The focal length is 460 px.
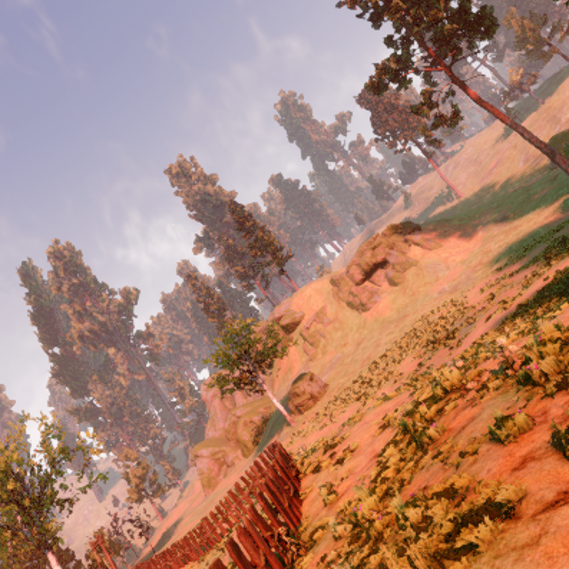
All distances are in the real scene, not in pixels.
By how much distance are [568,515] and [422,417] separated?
5178 millimetres

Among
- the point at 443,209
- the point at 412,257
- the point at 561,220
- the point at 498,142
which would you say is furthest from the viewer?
the point at 498,142

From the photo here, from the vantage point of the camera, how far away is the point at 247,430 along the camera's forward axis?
5156 cm

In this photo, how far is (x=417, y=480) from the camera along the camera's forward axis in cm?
768

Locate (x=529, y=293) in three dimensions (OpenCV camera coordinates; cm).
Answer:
(1172, 31, 2397)

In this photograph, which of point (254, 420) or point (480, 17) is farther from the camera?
point (254, 420)

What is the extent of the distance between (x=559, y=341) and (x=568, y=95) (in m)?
68.6

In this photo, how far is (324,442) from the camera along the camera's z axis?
16.5m

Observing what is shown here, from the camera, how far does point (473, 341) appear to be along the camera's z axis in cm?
2390

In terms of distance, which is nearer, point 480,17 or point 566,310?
point 566,310

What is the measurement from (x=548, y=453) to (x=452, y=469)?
5.09 feet

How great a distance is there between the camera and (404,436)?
10449 mm

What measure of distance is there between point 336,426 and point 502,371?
77.4ft

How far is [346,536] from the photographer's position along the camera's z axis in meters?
8.47

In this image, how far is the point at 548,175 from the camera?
48988mm

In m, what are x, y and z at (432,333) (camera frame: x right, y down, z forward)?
(9.88, 3.21, 33.22)

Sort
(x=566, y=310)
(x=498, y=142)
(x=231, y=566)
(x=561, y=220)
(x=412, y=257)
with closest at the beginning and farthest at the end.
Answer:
(x=566, y=310) < (x=231, y=566) < (x=561, y=220) < (x=412, y=257) < (x=498, y=142)

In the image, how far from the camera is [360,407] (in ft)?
103

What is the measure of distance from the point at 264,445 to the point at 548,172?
4031 centimetres

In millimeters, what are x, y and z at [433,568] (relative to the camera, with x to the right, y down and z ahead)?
(1425, 2778, 4949)

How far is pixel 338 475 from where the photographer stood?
40.1 ft

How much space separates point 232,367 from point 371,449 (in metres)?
31.7

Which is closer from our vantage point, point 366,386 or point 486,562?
point 486,562
